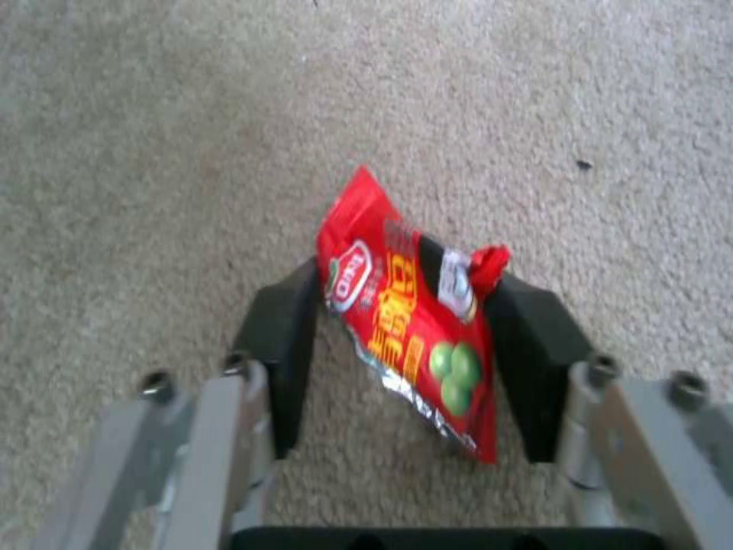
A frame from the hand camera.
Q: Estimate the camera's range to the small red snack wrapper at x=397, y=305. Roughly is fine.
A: approximately 11 cm
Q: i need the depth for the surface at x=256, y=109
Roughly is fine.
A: approximately 16 cm
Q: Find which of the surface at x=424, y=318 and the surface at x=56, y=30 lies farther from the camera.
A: the surface at x=56, y=30
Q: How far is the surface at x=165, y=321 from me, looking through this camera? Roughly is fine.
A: approximately 13 cm
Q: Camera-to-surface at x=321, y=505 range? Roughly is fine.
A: approximately 11 cm
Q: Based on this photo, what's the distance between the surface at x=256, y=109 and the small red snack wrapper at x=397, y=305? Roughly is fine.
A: approximately 10 cm
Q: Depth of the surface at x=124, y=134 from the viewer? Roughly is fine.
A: approximately 16 cm
